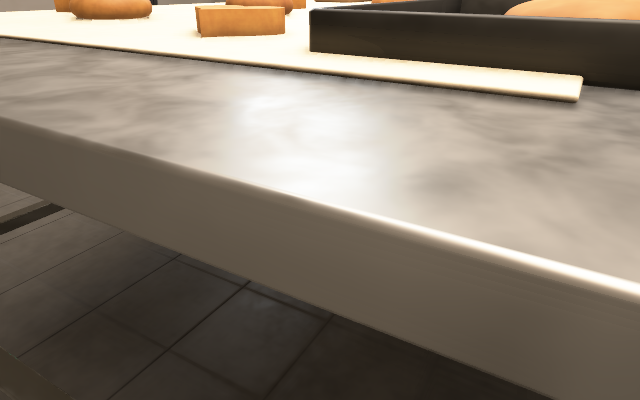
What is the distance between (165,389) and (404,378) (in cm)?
61.2

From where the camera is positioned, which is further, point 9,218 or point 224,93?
point 9,218

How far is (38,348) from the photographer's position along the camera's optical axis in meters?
1.233

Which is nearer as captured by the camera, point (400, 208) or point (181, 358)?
point (400, 208)

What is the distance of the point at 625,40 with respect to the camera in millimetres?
327

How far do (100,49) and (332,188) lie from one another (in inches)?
18.82

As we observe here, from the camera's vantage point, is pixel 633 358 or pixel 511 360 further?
pixel 511 360

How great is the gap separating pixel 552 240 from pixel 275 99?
213 mm

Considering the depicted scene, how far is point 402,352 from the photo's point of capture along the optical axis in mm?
1228

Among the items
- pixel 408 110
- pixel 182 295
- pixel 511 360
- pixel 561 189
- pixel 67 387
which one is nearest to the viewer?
pixel 511 360

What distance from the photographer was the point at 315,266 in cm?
17.2

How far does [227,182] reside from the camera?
18.2 cm

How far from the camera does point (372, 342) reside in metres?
1.262

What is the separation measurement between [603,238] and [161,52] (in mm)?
445

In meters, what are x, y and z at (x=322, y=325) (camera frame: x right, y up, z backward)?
(0.008, -0.378, -1.323)

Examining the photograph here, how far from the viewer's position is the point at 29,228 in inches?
72.14

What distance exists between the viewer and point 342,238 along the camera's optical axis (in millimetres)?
160

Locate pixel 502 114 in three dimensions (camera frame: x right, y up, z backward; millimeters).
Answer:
(114, 53, -274)

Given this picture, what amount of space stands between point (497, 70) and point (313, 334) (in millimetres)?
1062

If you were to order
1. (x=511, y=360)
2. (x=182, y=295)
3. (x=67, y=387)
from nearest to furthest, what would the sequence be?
(x=511, y=360), (x=67, y=387), (x=182, y=295)

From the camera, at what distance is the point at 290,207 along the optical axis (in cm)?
16.8

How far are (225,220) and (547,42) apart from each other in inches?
12.10

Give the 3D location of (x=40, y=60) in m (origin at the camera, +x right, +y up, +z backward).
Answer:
(-0.287, 0.143, -0.451)
